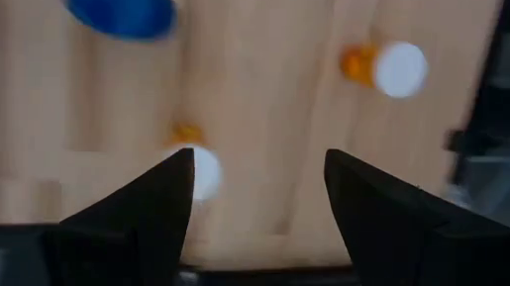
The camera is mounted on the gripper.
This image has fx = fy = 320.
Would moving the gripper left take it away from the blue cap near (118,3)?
No
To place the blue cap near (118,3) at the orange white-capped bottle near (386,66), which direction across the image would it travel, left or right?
right
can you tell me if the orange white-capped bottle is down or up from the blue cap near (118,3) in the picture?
down
